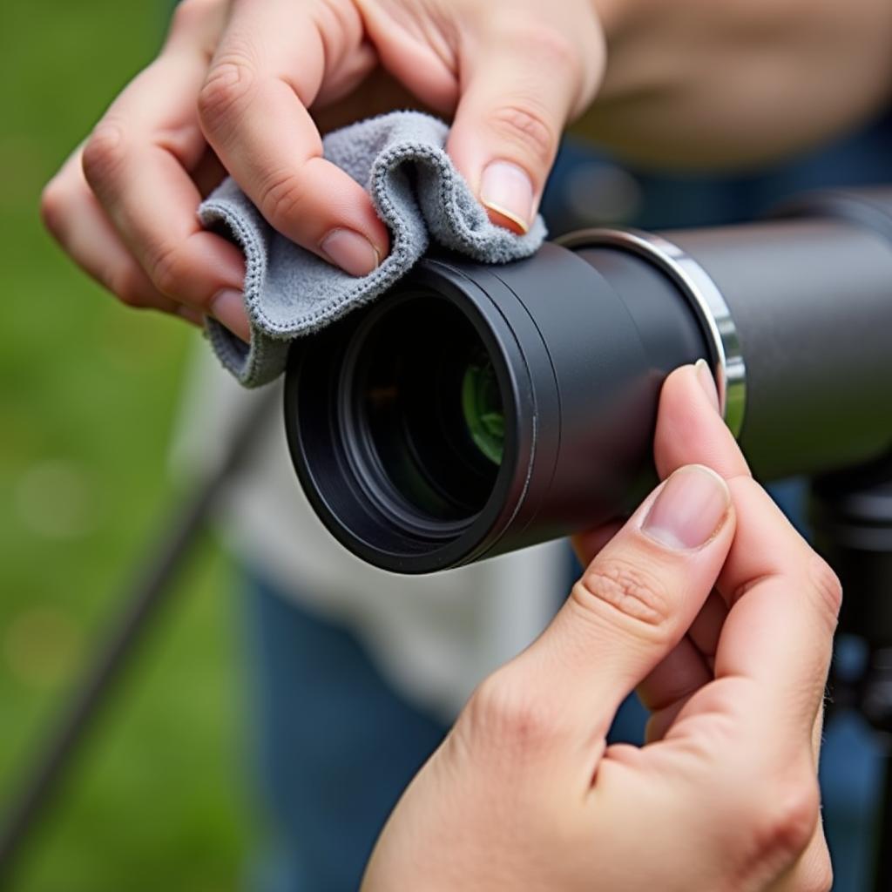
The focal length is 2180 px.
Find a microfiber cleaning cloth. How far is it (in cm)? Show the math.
Position in the image: (327, 288)
Edge pixels: (210, 328), (458, 173)
Size in the image = √((458 − 210)² + (328 − 173)²) = 292 px
True size ≈ 6.1 cm
Distance from the camera = focal length × true size ÷ size in the image = 2180 × 6.1 ÷ 292 = 45.5 cm
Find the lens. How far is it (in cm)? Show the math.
Position in the image: (426, 411)
Edge pixels: (412, 295), (441, 520)
Size in the image = √((441 − 412)² + (520 − 295)²) = 227 px
True size ≈ 5.1 cm
Distance from the camera = focal length × true size ÷ size in the image = 2180 × 5.1 ÷ 227 = 49.0 cm
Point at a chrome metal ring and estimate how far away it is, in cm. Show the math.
Position in the image: (699, 303)
Edge pixels: (627, 230), (745, 410)
Size in the image = √((745 − 627)² + (410 − 230)²) = 215 px
True size ≈ 4.6 cm
Distance from the camera = focal length × true size ÷ size in the image = 2180 × 4.6 ÷ 215 = 46.6 cm
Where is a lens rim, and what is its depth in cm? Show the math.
Position in the image: (357, 503)
Edge pixels: (392, 570), (423, 262)
Size in the image = √((423 − 392)² + (570 − 262)²) = 310 px
True size ≈ 6.6 cm
Distance from the camera = focal length × true size ÷ size in the image = 2180 × 6.6 ÷ 310 = 46.4 cm
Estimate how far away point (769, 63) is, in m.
0.58
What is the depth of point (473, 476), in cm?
49.4
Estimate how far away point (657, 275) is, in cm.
47.3
